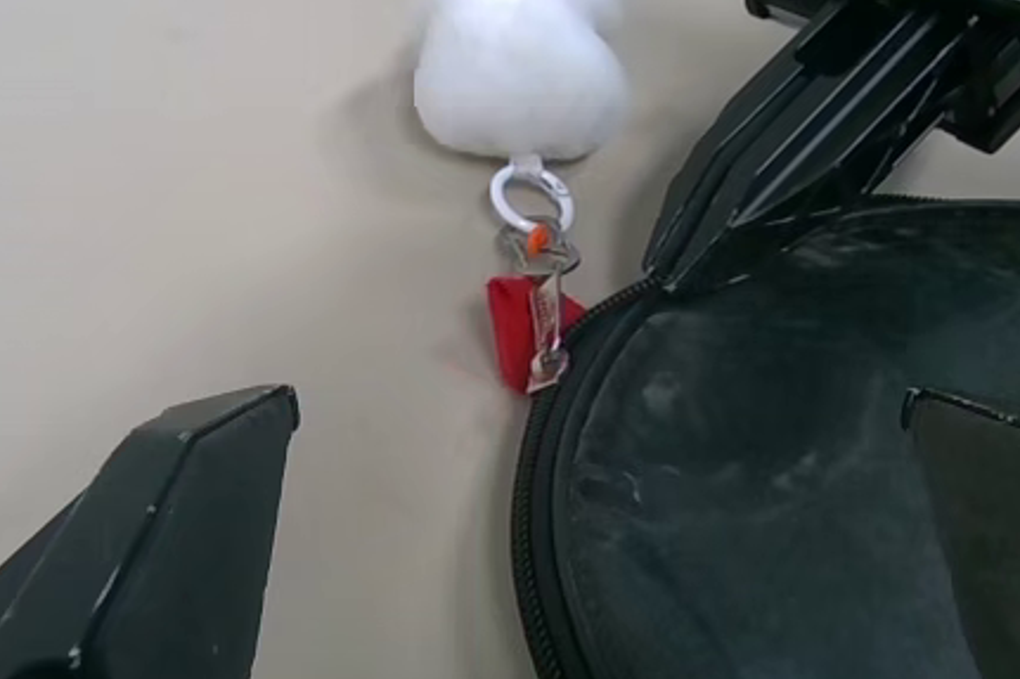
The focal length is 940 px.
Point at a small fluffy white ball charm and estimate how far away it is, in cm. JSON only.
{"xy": [519, 79], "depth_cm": 22.7}
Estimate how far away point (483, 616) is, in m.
0.167
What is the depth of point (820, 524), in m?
0.164
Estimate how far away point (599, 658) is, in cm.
14.5
